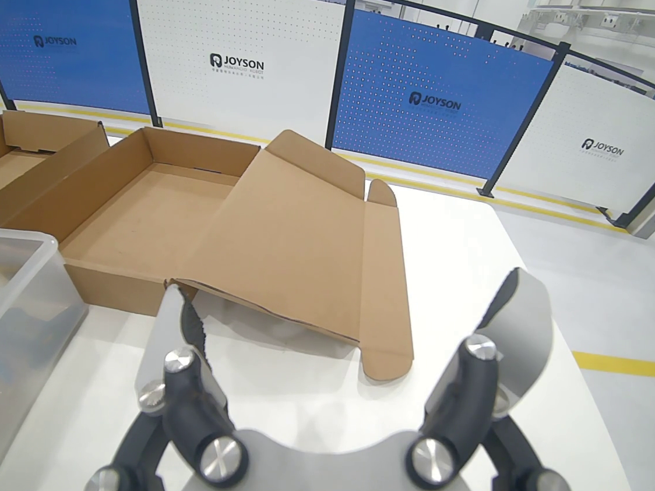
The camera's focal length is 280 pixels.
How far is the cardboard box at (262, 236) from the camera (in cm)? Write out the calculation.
Physical size ~ 48.4 cm
Endpoints: (59, 182), (404, 274)
Size in pixels = sqrt((404 - 59)**2 + (274 - 182)**2) = 357 px
Distance from the camera = focal length * physical size / size in pixels = 280 * 48.4 / 357 = 38.0 cm
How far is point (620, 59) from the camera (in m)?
2.07
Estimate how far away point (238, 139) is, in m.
2.37
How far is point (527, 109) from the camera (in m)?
1.99
